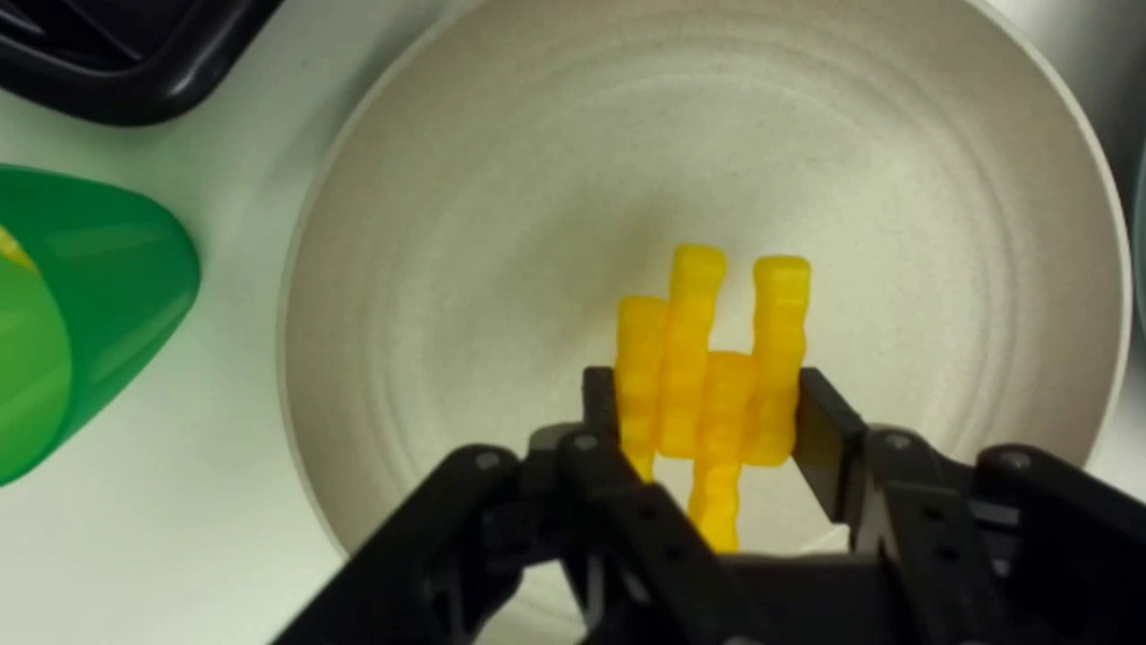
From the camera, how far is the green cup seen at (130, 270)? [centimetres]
Close to 16.6 centimetres.
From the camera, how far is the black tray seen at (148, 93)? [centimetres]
Close to 17.6 centimetres.
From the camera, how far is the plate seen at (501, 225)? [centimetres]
Close to 20.9 centimetres.
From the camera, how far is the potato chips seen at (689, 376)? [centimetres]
Close to 15.9 centimetres.
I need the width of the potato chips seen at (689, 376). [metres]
Somewhere near 0.011 metres.
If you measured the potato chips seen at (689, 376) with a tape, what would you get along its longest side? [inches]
About 2.1 inches, I think.
